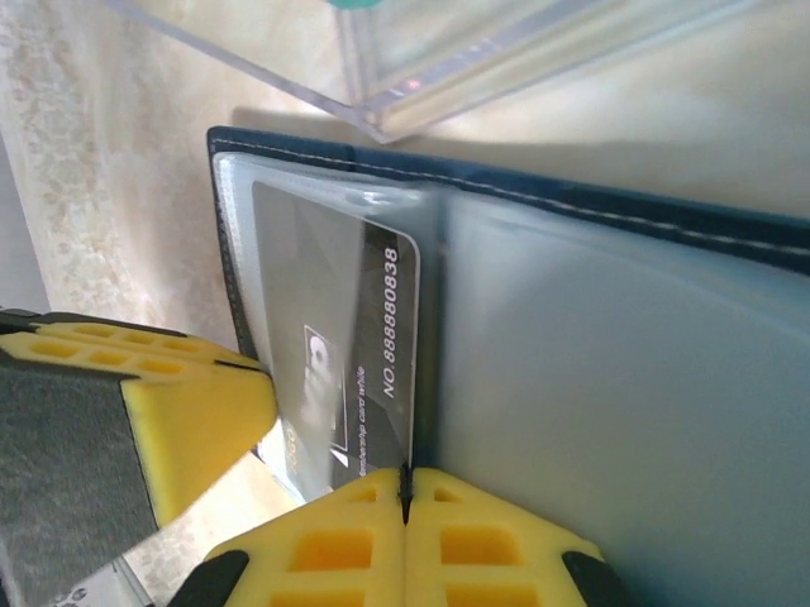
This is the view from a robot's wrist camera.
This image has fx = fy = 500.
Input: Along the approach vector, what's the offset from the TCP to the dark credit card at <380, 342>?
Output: Approx. 1.0 cm
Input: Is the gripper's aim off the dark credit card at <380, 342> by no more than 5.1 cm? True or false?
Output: True
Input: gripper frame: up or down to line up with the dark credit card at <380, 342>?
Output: Up
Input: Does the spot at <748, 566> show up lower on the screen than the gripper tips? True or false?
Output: True
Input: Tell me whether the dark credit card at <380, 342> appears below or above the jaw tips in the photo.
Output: Above
